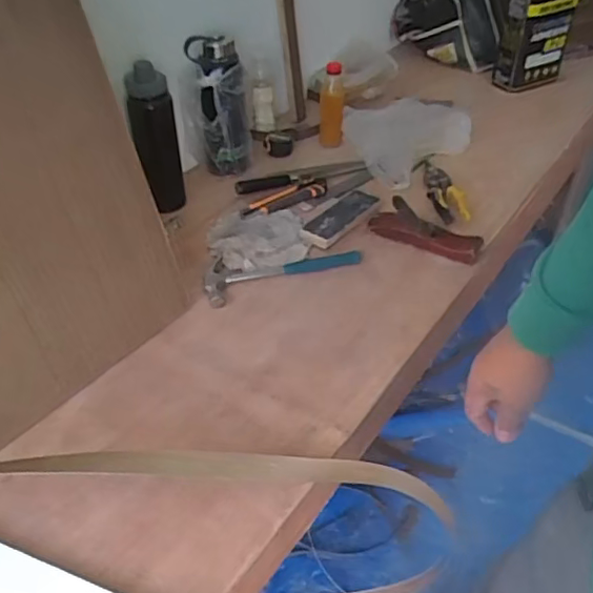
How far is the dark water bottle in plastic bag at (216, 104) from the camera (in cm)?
115.9
